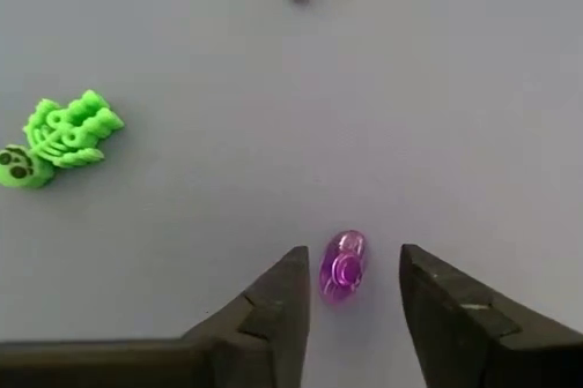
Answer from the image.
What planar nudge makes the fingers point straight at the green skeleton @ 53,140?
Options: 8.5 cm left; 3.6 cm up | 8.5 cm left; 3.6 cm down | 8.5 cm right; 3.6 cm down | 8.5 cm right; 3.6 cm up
8.5 cm left; 3.6 cm up

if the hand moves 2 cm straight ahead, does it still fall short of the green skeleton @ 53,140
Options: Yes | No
No

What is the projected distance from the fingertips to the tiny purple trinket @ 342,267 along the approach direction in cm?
1.0 cm

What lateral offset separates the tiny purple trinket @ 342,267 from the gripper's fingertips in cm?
0.3 cm left

